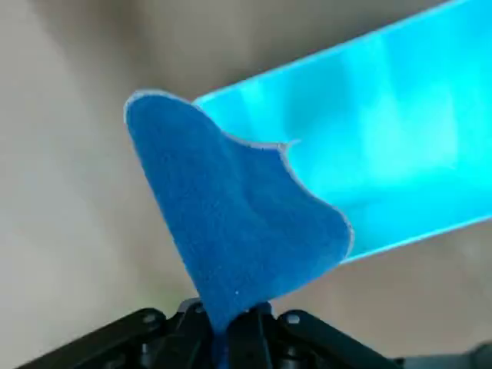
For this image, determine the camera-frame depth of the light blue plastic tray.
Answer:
Around 15.8 inches.
